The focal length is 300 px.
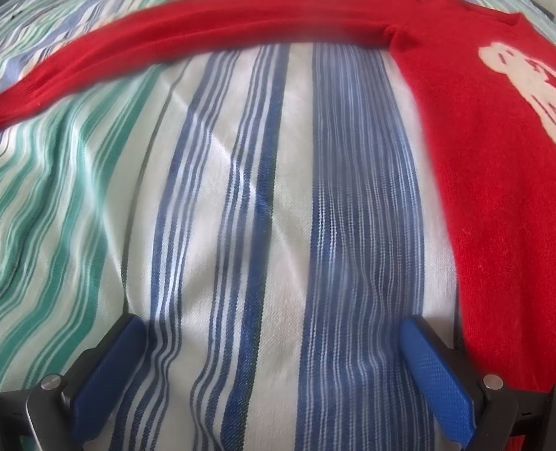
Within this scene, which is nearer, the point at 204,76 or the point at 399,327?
the point at 399,327

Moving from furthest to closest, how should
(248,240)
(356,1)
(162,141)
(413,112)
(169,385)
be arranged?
1. (356,1)
2. (413,112)
3. (162,141)
4. (248,240)
5. (169,385)

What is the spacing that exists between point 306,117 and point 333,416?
4.82 inches

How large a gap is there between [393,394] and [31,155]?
0.654ft

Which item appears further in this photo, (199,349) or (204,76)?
(204,76)

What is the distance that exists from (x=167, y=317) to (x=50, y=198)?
0.085 meters

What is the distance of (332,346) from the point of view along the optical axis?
8.6cm

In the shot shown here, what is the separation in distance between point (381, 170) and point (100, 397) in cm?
13.1

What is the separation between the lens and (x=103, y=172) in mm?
114

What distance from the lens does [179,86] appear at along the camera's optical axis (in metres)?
0.143

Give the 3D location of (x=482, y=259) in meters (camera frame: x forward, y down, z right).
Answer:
(0.100, 0.013, 0.082)

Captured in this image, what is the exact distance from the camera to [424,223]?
11.1cm

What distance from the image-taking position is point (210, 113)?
0.435ft

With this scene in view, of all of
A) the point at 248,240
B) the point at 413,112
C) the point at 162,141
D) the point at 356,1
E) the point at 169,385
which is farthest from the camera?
the point at 356,1

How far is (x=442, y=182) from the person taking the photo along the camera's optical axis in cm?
12.0

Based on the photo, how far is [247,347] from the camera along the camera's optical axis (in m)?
0.085

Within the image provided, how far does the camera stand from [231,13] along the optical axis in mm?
181

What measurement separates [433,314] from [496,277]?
0.112 feet

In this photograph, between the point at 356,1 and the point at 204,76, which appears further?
the point at 356,1

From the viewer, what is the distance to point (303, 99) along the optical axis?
14.2cm

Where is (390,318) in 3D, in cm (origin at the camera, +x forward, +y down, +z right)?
(9.2, 3.1, 3.7)

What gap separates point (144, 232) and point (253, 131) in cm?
6.3

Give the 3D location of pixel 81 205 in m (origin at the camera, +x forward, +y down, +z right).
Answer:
(0.108, -0.009, -0.083)
